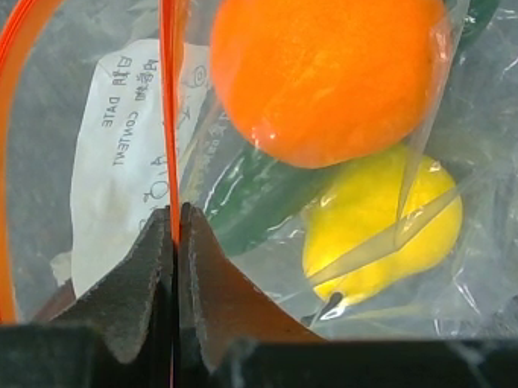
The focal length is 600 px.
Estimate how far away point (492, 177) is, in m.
0.284
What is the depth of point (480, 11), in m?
0.276
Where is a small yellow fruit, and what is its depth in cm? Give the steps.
Location: (356, 209)
Opposite edges: (304, 256), (455, 185)
Span in pixels = √((455 − 304)² + (256 − 185)²) = 167 px
Physical span ≈ 7.7 cm
Depth = focal length × physical span / span in pixels = 600 × 7.7 / 167 = 27.7 cm
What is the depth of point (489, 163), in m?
0.284
